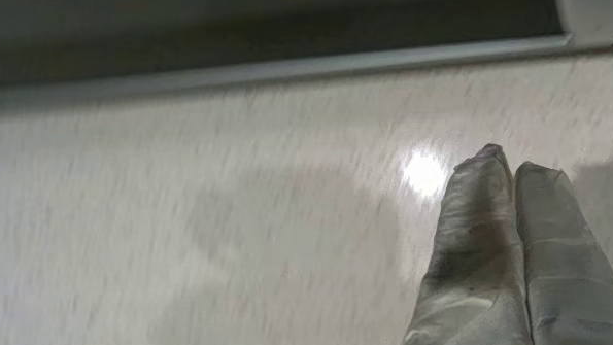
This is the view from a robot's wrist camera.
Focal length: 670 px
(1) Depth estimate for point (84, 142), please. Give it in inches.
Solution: I'd estimate 15 inches.
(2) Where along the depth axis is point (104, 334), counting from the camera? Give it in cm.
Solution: Close to 33 centimetres.
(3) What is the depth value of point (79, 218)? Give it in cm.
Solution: Looks like 36 centimetres.
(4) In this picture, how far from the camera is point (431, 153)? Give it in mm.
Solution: 319 millimetres or so.
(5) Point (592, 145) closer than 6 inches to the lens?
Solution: no
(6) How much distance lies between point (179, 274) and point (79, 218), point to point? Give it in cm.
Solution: I get 6 centimetres.
